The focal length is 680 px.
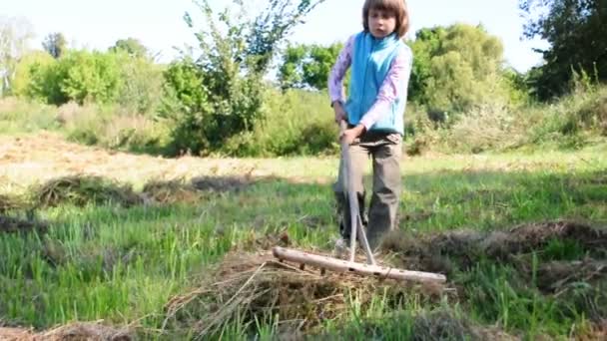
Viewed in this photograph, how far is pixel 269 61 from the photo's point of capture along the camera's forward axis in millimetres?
19109

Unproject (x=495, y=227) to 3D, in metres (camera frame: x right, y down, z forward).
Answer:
(1.10, 0.33, 3.89)

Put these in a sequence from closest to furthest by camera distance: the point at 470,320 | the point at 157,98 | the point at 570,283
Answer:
the point at 470,320 < the point at 570,283 < the point at 157,98

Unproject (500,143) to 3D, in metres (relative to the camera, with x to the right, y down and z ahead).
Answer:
(4.41, -0.61, 15.17)

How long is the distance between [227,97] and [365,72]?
1508 centimetres

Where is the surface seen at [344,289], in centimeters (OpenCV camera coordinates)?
(16, 45, 257)

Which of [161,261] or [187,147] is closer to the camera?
[161,261]

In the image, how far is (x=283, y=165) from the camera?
1245 cm

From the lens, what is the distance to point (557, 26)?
22094 mm

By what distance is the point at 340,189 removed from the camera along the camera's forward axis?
3.82 m

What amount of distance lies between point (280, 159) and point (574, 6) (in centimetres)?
1200

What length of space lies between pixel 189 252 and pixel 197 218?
1.50 m

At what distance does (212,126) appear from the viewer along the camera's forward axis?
18766 mm

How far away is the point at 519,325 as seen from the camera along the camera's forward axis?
238 cm

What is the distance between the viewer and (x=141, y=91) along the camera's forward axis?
1059 inches

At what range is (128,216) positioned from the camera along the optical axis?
5.14 metres

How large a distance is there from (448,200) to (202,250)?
2664 mm

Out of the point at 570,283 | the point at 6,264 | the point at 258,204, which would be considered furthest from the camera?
the point at 258,204

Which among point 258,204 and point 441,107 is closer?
point 258,204

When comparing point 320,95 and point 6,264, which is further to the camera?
point 320,95

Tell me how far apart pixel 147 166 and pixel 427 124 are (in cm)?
814

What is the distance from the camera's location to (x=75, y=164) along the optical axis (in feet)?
41.6

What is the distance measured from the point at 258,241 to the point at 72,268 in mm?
917
